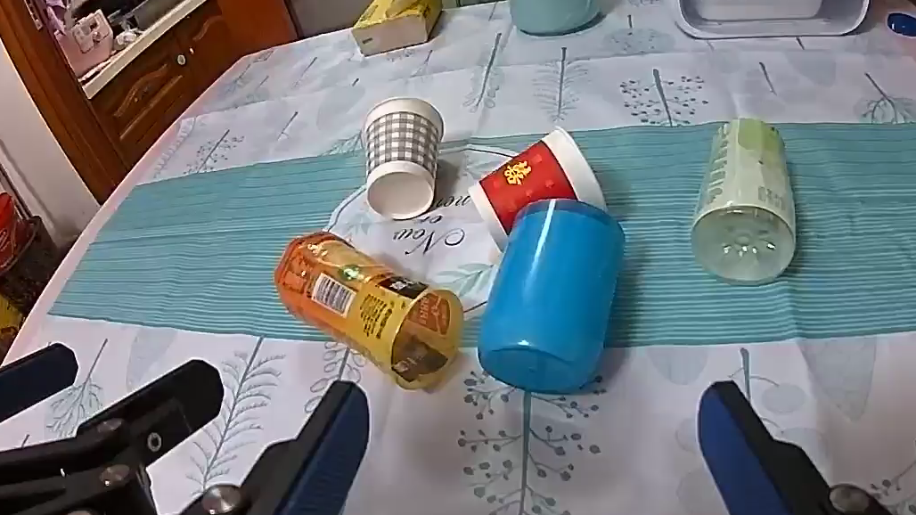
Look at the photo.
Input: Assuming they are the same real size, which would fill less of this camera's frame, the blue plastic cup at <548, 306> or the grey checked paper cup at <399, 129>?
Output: the grey checked paper cup
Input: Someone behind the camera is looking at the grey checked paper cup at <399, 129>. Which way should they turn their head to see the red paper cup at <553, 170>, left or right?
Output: right
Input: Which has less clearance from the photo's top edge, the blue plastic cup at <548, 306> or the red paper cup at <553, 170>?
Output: the red paper cup
